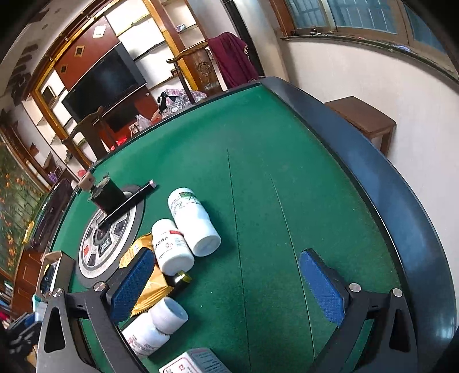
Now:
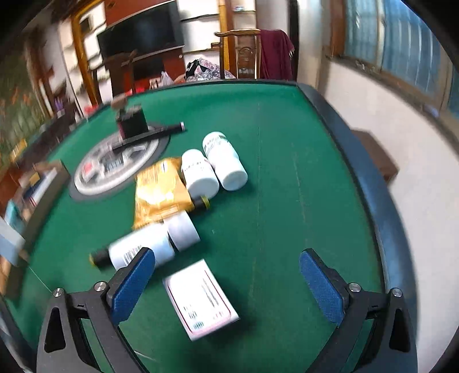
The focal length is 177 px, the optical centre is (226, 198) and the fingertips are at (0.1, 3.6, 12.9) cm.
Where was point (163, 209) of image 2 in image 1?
[147, 297]
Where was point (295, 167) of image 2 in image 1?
[276, 195]
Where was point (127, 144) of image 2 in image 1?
[108, 219]
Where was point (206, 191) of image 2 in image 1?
[181, 266]
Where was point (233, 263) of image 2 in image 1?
[227, 333]
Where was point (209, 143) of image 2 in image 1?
[173, 206]
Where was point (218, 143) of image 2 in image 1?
[179, 207]
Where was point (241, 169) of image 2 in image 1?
[210, 231]
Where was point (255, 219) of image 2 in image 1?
[240, 276]
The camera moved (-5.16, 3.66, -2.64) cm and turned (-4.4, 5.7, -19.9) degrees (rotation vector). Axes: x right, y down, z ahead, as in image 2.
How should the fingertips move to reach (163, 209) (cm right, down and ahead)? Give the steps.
In image 1: (147, 297)
Lens distortion: too large to triangulate
Depth by eye ~ 15.2 cm
Right of the camera ~ -5.7 cm
Down from the camera ~ 1.0 cm
Offset = (right, down, depth) - fingertips = (-5.7, 1.0, 15.2) - (0.1, 3.6, 12.9) = (-5.8, -2.6, 2.3) cm
Is that point where the fingertips would close? no
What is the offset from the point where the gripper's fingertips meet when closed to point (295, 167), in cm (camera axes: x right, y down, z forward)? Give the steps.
In image 1: (276, 195)
Lens distortion: too large to triangulate
Depth by eye ~ 21.0 cm
Right of the camera ~ 8.7 cm
Down from the camera ~ -3.9 cm
Offset = (right, down, depth) - fingertips = (8.7, -3.9, 21.0) - (0.1, 3.6, 12.9) = (8.6, -7.5, 8.1) cm
Is that point where the fingertips would close? no
